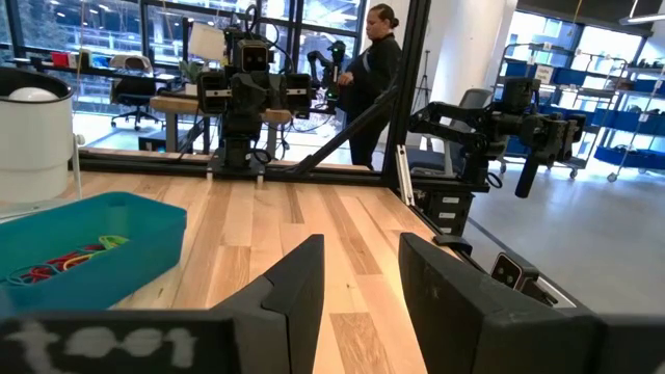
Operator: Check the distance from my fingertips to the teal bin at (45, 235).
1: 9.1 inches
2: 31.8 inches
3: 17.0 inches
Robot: 3
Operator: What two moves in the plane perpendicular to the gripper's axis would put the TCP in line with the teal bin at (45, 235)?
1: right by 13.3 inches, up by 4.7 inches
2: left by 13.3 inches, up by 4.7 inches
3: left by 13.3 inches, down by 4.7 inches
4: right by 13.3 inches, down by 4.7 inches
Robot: 3
